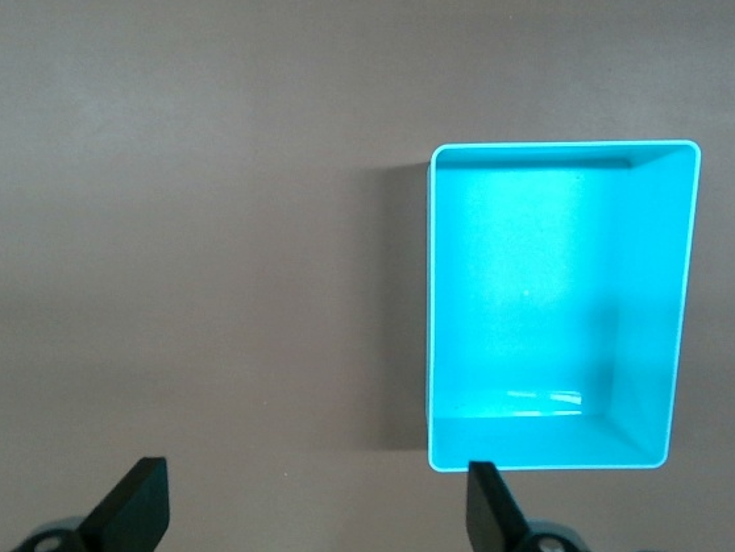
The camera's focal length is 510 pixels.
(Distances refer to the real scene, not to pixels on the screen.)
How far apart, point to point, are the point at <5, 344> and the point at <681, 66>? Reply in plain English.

approx 0.815 m

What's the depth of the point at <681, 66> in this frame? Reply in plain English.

I'd say 0.539 m.

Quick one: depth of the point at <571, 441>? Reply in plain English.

Depth: 0.542 m.

